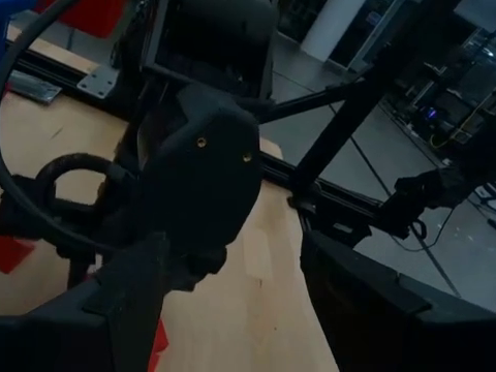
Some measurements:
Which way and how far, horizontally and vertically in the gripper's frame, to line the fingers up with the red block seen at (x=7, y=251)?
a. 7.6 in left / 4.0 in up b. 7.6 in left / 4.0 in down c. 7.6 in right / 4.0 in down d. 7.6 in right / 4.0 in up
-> b
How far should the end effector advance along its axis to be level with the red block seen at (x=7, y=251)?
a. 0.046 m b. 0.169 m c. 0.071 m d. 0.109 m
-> b
